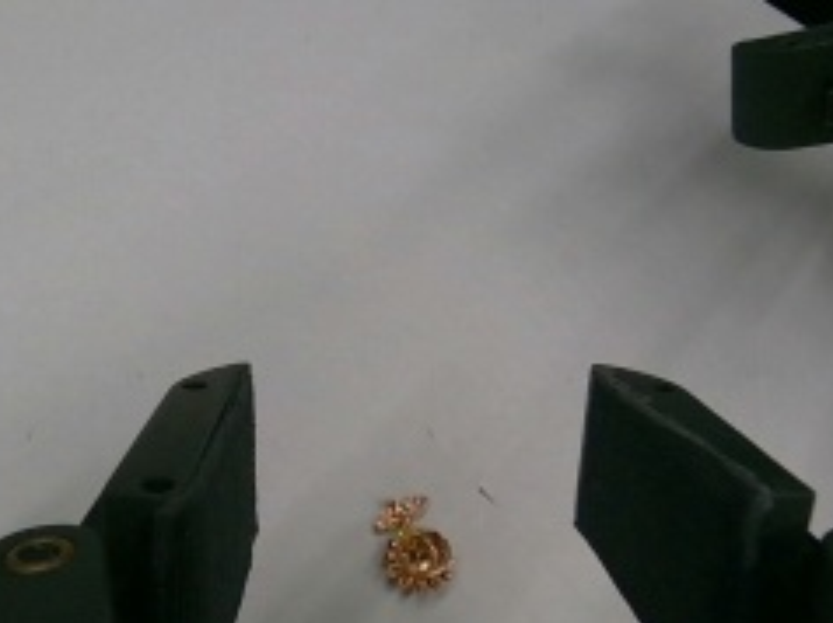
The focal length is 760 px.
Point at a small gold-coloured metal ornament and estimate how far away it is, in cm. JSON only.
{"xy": [414, 554], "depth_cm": 15.7}
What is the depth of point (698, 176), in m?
0.25
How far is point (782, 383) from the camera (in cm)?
21.1
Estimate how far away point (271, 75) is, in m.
0.21
